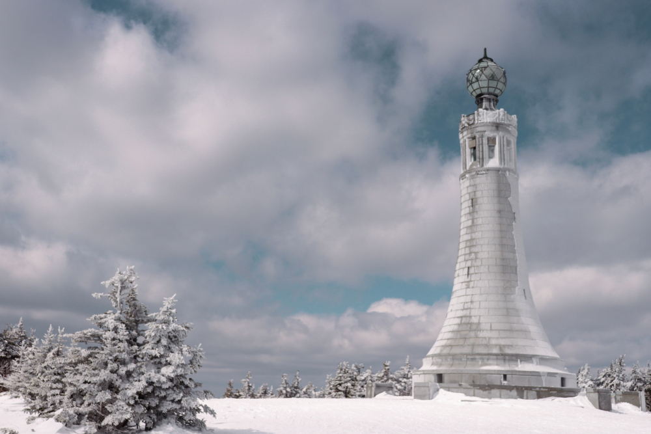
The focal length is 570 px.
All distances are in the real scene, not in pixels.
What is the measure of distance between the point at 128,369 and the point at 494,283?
2655 centimetres

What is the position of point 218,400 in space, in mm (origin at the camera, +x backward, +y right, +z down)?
(-31375, -5946, 10192)

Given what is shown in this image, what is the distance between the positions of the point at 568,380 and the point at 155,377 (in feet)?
95.3

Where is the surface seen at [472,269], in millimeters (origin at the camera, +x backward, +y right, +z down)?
(-38250, 9936, 3569)

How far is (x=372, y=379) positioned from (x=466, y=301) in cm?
2792

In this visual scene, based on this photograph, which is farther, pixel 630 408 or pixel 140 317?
pixel 630 408

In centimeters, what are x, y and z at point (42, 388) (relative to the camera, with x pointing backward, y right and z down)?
(-1784, -893, 541)

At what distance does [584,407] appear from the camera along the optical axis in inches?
1180

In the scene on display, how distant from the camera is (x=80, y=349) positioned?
17062 mm

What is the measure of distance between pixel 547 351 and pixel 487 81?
1979 cm

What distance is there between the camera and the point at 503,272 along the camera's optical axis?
123 ft

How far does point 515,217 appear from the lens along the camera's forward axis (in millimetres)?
39094

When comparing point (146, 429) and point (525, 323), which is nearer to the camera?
point (146, 429)

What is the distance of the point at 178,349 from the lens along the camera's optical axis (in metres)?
17.6

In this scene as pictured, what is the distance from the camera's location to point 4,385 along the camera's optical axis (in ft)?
127

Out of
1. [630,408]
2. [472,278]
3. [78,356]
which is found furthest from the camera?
[472,278]

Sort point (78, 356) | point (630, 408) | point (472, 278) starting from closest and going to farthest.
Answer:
point (78, 356)
point (630, 408)
point (472, 278)

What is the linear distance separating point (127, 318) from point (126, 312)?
0.21 meters

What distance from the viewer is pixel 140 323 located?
1792 cm

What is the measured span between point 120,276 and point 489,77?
109 ft

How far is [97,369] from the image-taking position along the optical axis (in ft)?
54.9

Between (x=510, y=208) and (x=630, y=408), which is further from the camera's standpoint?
(x=510, y=208)

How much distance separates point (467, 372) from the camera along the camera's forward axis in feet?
113
